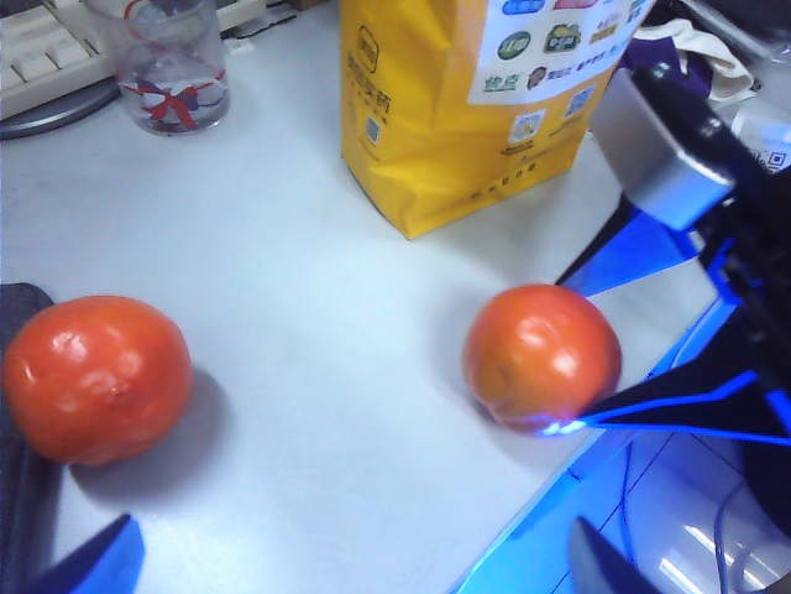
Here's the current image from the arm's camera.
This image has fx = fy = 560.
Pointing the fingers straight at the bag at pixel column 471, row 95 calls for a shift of 4.0 cm to the right and 3.1 cm up.
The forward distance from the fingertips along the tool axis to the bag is 23.5 cm.
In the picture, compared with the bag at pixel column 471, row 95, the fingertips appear lower.
